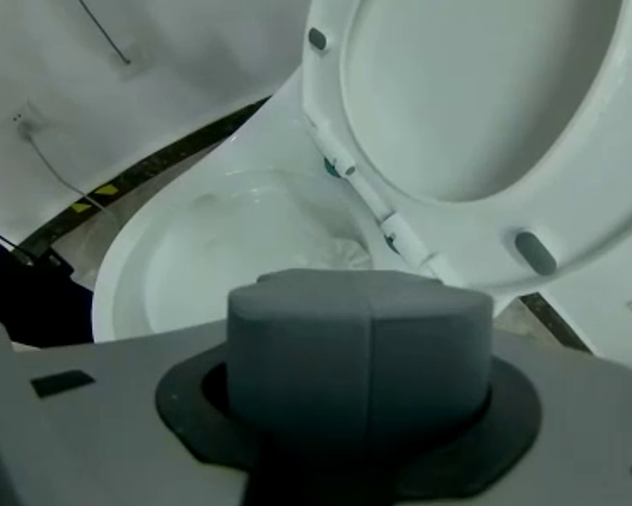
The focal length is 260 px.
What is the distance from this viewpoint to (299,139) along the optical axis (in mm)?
379

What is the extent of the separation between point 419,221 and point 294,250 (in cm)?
28.9

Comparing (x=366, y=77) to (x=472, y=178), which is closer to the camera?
(x=472, y=178)

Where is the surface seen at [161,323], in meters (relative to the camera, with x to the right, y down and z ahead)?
(-0.235, 0.116, 0.385)

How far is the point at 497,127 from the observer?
0.166 meters

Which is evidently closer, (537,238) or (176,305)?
(537,238)

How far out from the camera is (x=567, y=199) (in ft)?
0.397

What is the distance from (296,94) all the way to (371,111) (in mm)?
150

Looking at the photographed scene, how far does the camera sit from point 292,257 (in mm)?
521

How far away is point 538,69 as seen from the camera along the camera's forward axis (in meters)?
0.113

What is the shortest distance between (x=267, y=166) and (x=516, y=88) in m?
0.332

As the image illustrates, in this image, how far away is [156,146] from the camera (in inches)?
29.76

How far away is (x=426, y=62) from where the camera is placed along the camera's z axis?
18.4cm

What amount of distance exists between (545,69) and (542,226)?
118 mm

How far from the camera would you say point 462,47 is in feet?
0.494

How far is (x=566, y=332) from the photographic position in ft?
1.923

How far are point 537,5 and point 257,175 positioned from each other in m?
0.391

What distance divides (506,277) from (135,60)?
88.5 cm

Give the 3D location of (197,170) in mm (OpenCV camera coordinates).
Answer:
(-186, -119, 374)

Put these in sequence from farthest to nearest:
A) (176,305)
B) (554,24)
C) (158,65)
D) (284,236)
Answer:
(158,65) > (284,236) > (176,305) > (554,24)

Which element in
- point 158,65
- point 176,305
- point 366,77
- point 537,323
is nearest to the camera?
point 366,77

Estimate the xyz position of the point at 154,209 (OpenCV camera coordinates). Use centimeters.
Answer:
(-24.1, -5.3, 35.9)

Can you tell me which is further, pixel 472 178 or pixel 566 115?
pixel 472 178
